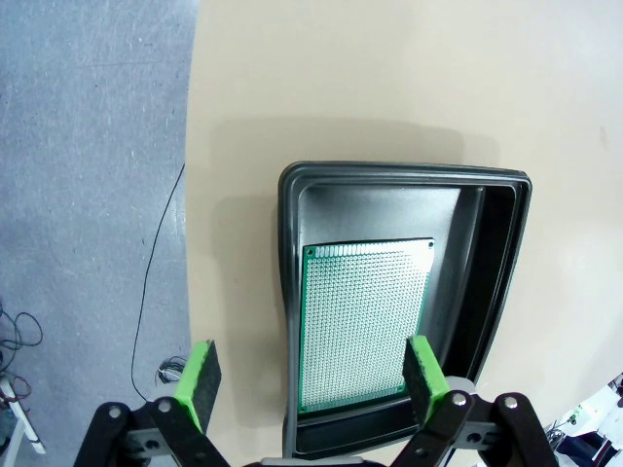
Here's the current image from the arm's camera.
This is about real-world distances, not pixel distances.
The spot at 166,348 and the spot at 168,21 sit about 42.1 inches from each other.
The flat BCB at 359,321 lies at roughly 8.0 inches from the camera.
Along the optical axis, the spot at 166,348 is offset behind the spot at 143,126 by 10.3 inches.
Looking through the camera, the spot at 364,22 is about 5.8 inches away.
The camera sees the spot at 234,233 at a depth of 6.5 inches.
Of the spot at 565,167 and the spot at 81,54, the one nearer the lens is the spot at 565,167.
